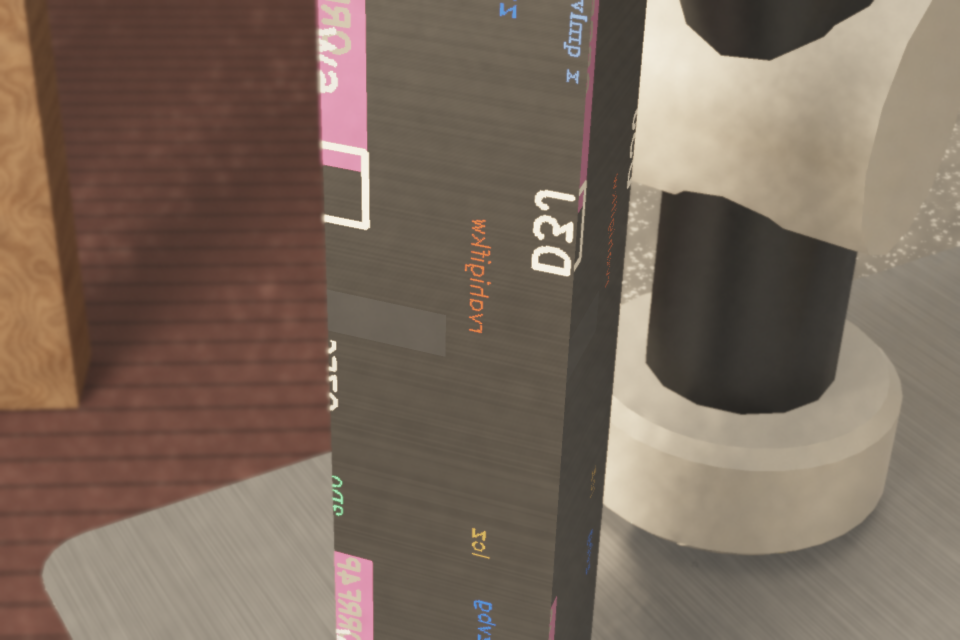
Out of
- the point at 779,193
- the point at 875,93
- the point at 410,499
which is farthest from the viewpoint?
the point at 779,193

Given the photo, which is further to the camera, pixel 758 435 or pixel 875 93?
pixel 758 435

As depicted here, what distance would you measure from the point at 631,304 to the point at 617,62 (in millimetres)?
196

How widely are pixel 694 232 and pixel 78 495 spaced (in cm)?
153.8

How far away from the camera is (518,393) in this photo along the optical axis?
0.28 meters

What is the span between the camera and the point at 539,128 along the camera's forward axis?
9.87 inches

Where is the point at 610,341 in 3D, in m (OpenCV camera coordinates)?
(0.025, 0.004, 0.304)

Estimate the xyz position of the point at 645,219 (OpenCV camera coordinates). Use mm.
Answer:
(60, -36, 569)

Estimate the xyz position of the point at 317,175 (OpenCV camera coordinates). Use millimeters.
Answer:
(-259, -230, 2513)

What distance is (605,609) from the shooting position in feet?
1.30

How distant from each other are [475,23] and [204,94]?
8.482 ft

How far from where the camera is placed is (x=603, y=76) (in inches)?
9.99

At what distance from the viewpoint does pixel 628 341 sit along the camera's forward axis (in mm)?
436

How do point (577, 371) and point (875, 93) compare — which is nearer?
point (577, 371)

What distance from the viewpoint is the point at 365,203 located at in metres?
0.27

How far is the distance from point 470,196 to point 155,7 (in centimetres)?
296.8

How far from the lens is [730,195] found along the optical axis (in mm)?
375

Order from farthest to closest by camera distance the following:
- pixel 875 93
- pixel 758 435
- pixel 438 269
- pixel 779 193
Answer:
1. pixel 758 435
2. pixel 779 193
3. pixel 875 93
4. pixel 438 269

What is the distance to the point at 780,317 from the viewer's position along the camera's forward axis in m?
0.39

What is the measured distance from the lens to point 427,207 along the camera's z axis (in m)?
0.27

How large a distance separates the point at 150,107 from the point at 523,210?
2.54 metres

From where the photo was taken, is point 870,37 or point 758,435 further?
point 758,435
